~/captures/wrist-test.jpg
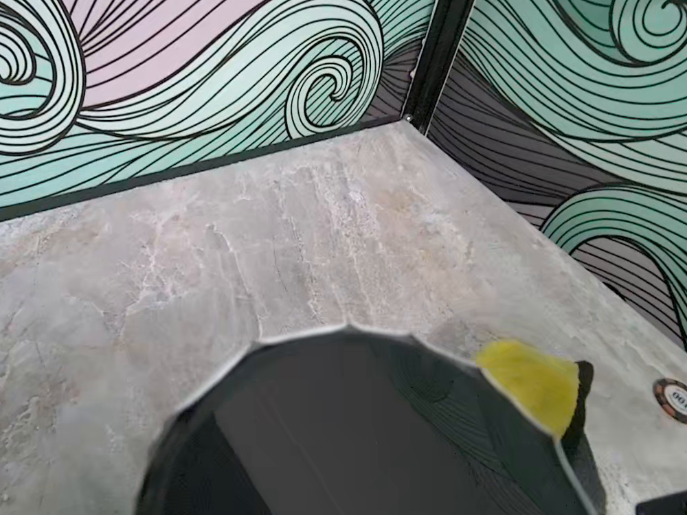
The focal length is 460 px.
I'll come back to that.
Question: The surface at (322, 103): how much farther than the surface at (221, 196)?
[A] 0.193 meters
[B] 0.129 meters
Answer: B

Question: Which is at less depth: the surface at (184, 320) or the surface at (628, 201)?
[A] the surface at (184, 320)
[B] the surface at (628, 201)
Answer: A

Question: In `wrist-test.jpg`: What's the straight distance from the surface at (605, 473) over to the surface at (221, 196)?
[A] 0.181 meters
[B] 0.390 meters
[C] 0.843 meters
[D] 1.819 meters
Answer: B

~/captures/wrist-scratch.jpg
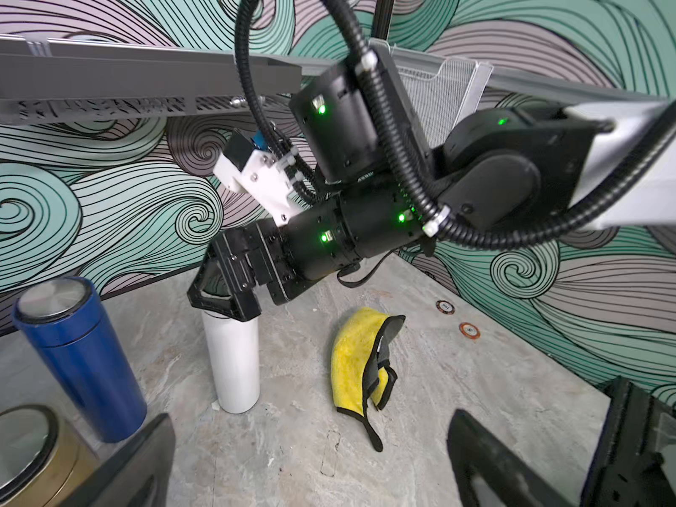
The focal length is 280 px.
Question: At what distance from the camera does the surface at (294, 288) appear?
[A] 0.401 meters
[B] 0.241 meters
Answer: B

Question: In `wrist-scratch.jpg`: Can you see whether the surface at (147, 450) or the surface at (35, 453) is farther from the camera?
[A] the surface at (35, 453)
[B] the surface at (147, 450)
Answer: A

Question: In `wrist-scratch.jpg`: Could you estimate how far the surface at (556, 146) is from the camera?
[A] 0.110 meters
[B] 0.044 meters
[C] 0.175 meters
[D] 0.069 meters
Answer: C

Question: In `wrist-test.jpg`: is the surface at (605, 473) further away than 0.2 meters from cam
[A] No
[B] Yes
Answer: B

